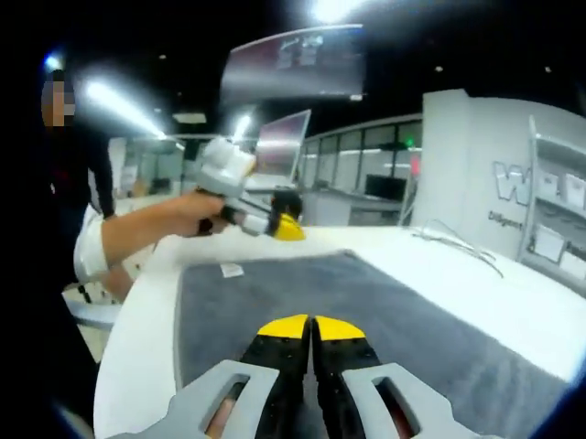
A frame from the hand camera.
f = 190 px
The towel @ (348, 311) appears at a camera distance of 8.8 inches.
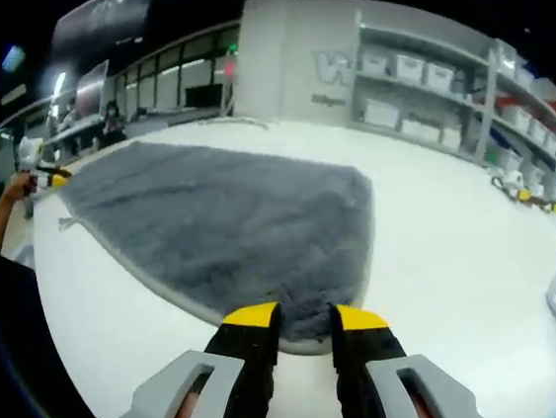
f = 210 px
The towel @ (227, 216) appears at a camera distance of 8.0 inches.
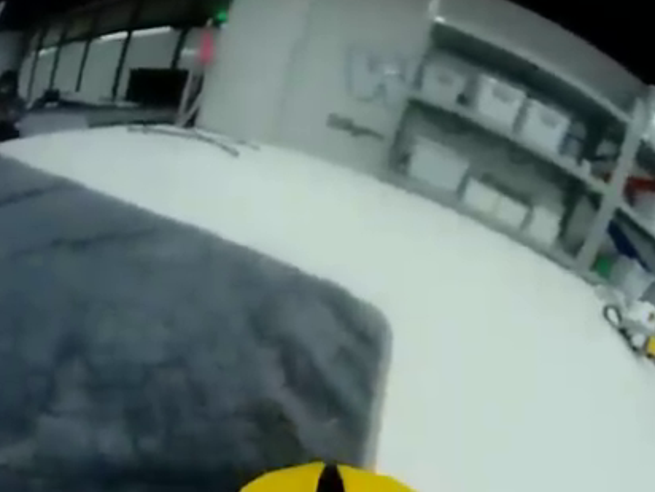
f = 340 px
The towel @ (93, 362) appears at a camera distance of 4.5 inches.
